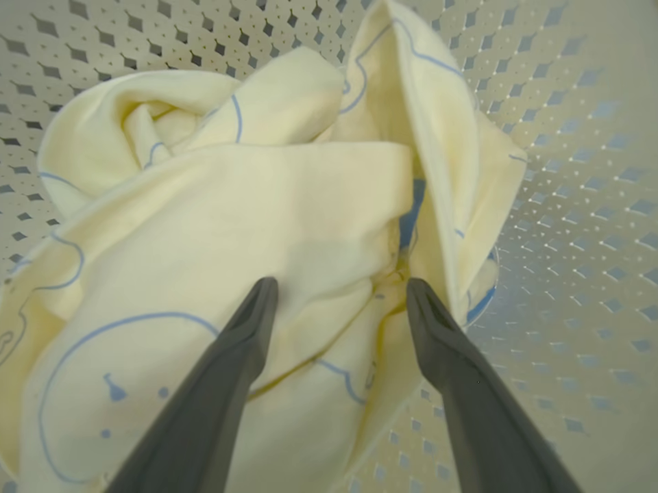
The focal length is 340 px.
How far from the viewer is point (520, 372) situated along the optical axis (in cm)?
22.7

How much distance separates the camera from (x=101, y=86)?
0.493 ft

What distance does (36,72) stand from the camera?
5.25 inches

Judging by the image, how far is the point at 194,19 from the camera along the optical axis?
14.3cm

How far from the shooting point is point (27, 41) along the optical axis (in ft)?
0.403

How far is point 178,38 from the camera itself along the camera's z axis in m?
0.148

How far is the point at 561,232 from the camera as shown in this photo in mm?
228

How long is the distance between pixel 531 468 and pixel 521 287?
21.5 cm

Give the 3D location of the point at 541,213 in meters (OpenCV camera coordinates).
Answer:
(0.151, -0.023, 0.229)

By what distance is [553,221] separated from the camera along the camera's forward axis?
9.00 inches

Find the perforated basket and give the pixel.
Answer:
(624, 239)

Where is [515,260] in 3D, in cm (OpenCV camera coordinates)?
(13.5, 1.0, 23.4)
